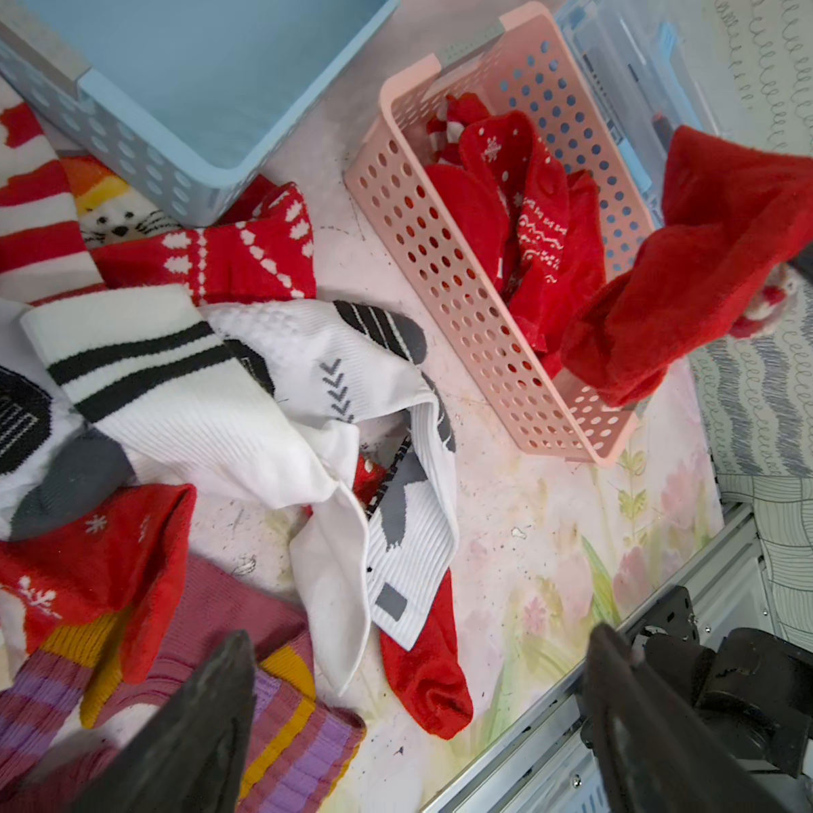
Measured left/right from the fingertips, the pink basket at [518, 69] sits nine centimetres right.
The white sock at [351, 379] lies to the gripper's left.
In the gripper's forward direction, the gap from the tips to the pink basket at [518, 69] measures forty-two centimetres.
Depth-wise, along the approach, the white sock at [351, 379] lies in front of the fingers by nineteen centimetres.
